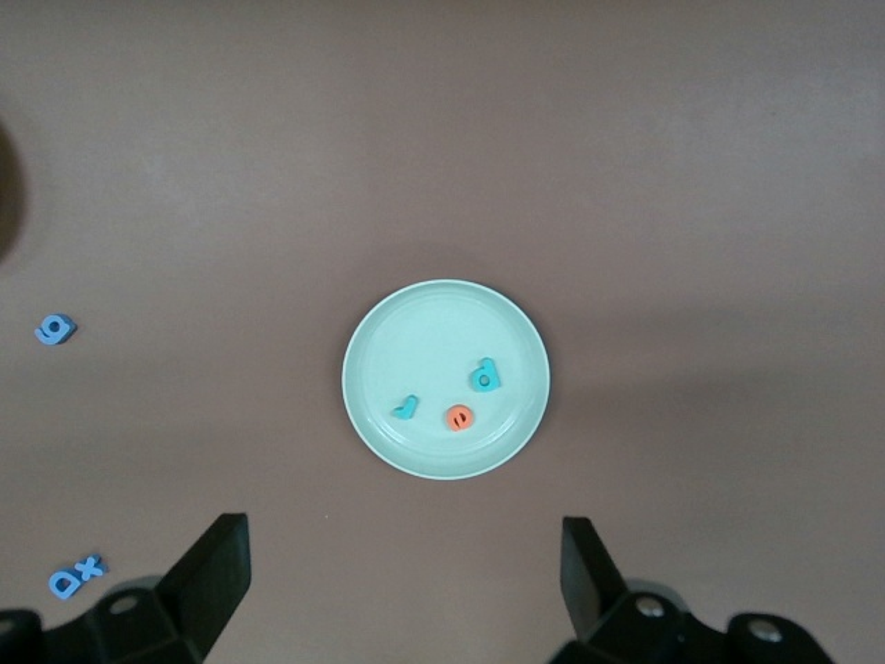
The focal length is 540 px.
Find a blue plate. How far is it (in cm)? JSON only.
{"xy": [447, 367], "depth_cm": 52.9}
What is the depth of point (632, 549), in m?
0.57
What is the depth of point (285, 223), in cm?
50.5
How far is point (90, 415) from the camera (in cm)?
54.4
